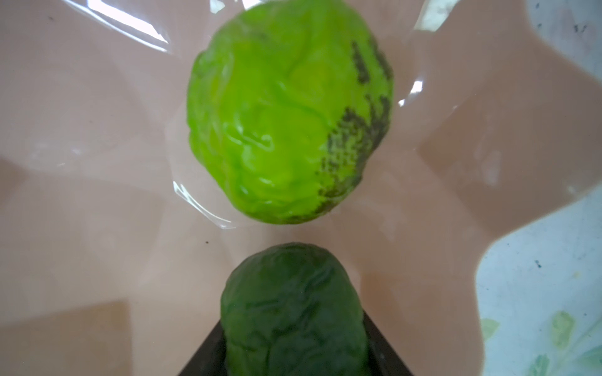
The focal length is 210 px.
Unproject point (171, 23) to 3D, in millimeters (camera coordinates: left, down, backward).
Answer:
(55, -73, -94)

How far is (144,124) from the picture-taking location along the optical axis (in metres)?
0.10

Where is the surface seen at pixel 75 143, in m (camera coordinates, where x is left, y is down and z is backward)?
(0.099, -0.024, -0.095)

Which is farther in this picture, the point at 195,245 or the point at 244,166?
the point at 195,245

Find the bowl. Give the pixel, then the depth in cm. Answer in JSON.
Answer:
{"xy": [82, 227], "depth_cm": 9.9}

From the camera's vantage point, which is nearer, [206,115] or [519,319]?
[206,115]

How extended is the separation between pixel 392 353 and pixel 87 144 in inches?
5.78

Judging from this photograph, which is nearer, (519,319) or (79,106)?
(79,106)

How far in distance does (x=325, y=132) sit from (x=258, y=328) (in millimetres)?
58

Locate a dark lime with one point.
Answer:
[293,309]

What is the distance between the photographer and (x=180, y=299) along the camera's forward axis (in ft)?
0.40

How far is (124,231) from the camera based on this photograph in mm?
107

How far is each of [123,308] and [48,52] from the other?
0.363 feet

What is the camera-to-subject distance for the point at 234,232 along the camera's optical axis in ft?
0.41

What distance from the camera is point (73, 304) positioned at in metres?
0.10

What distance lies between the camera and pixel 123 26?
90 mm

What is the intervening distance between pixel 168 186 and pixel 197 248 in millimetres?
36

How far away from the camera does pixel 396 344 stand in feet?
0.42

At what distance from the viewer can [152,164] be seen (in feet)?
0.35
